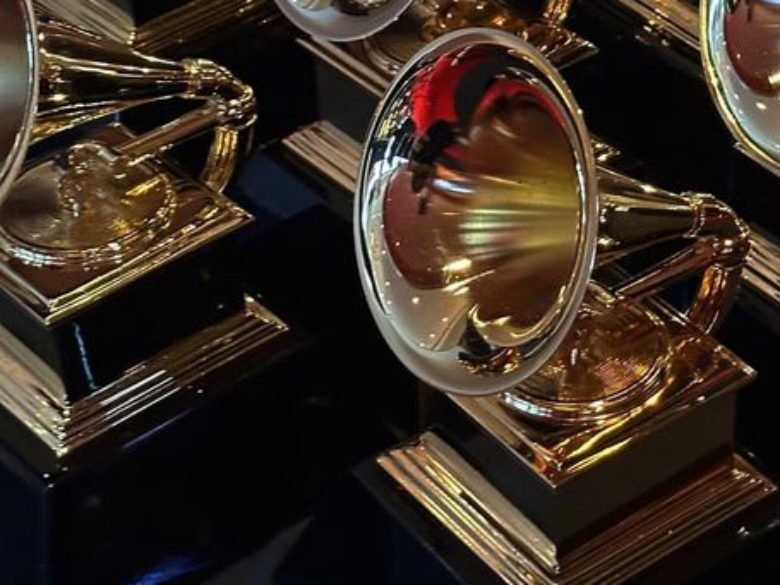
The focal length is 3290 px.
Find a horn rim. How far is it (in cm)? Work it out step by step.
Location: (583, 205)
Opposite edges: (467, 393), (501, 30)
Size in pixels = √((501 - 467)² + (393 - 30)²) = 365 px
Real size ≈ 11.1 cm
Depth = focal length · real size / size in pixels = 3290 · 11.1 / 365 = 100.1 cm
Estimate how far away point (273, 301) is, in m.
1.17
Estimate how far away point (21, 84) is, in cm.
108.7
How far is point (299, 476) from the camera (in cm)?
112.8
